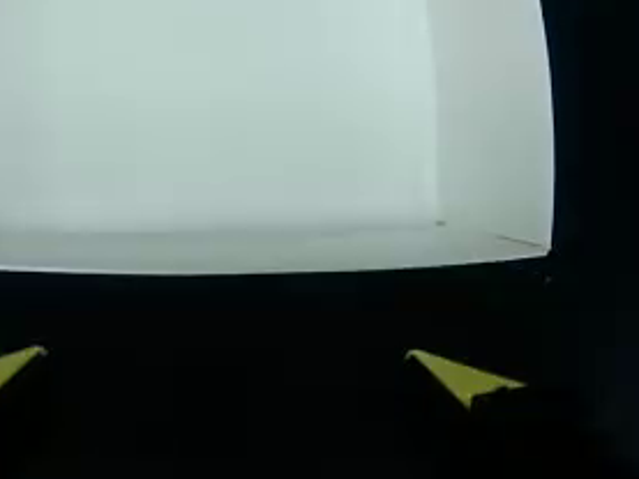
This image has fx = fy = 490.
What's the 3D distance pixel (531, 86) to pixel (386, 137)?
0.138 m
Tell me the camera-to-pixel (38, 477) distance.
0.347 m
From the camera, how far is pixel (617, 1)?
0.398 m
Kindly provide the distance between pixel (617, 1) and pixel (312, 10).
0.342 m
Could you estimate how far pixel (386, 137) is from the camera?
0.360 m
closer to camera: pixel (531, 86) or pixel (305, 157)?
Pixel (531, 86)
